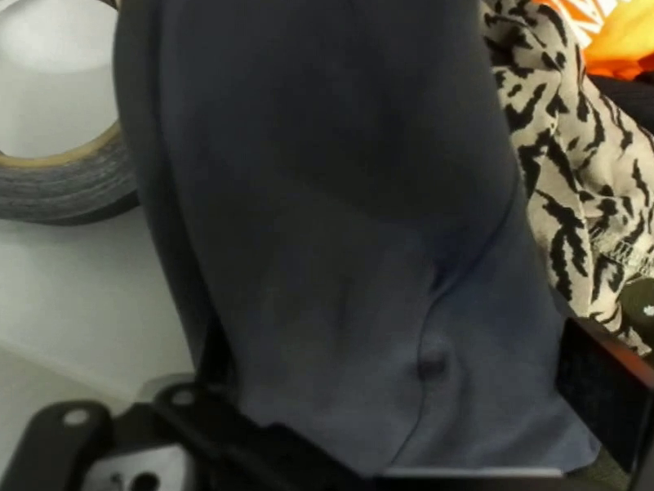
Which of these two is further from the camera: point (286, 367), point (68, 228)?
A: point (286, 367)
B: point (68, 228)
B: point (68, 228)
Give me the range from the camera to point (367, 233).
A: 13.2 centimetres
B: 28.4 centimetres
A: 13.2 centimetres
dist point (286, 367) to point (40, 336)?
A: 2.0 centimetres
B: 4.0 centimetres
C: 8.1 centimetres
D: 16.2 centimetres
D: 16.2 centimetres
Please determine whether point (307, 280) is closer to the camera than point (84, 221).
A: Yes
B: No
A: Yes
